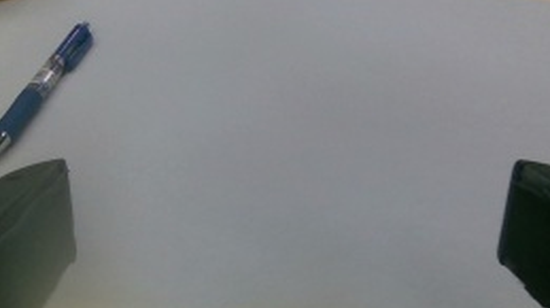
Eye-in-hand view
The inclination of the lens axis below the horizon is 40 deg.
